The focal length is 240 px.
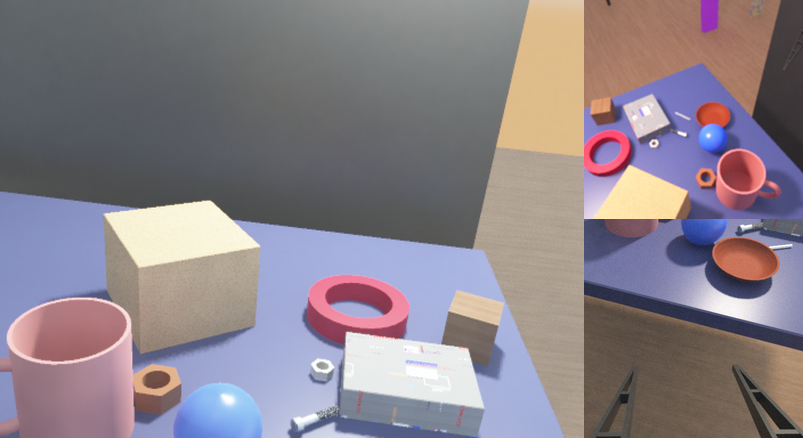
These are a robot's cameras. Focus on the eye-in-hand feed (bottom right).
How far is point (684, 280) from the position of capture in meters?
0.326

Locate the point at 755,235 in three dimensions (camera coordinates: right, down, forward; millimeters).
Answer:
(99, -151, 410)

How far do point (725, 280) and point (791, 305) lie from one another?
8.9 centimetres

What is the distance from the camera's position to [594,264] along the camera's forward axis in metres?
0.320

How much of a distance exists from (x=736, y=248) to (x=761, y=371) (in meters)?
1.005

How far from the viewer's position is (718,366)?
1.251 meters

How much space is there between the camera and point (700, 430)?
105.3 centimetres

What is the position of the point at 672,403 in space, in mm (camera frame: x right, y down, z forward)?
(-99, 344, 1099)

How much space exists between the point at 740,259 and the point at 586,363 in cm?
102.0

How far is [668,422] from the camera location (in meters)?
1.049

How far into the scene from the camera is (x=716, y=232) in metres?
0.338

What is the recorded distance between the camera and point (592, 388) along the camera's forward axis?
3.529 feet

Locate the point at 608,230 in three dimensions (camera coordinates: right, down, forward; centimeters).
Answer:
(-13.3, -15.5, 36.8)

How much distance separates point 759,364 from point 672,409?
1.696 ft

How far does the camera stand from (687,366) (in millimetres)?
1224

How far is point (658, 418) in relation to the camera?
1.053 meters
